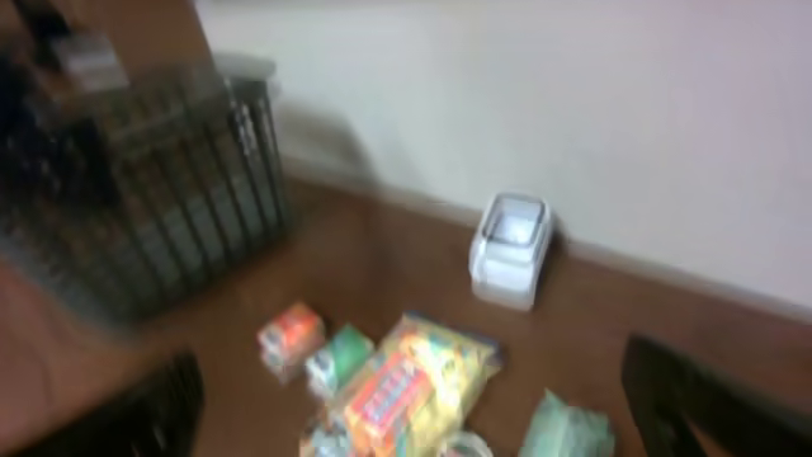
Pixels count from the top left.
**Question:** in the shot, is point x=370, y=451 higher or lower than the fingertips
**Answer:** lower

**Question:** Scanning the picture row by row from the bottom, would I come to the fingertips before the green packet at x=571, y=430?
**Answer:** no

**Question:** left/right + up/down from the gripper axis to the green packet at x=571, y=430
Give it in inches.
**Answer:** 6.1 inches to the right / 10.2 inches down

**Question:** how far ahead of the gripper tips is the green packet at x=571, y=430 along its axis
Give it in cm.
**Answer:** 19.5 centimetres

